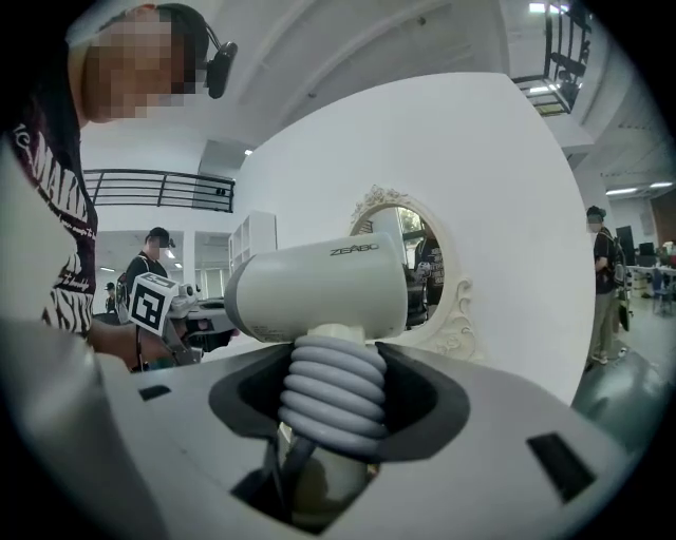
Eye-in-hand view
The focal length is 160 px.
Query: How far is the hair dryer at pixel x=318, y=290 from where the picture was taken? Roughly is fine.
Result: 92 mm.
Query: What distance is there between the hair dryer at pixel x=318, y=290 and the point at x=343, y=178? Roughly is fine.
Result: 878 mm.
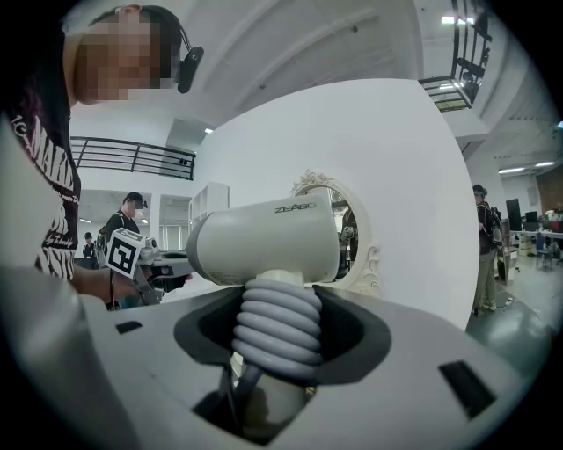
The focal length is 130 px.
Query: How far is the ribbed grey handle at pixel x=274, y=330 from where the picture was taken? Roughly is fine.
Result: 65 mm.
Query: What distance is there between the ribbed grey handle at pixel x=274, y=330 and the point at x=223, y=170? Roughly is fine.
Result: 1852 mm.
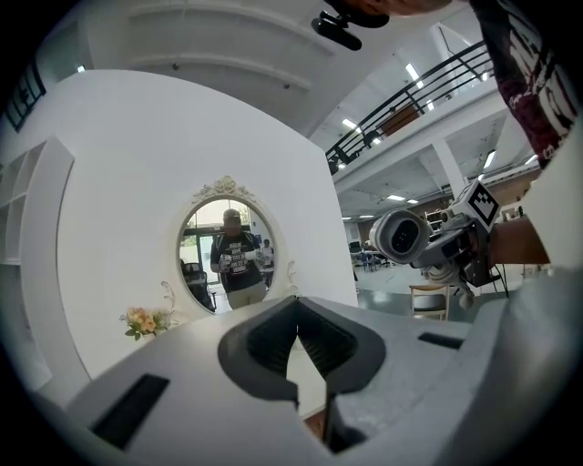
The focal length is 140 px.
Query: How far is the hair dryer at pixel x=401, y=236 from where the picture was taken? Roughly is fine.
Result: 164 mm.
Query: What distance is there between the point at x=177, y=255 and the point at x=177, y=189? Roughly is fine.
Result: 290 mm.
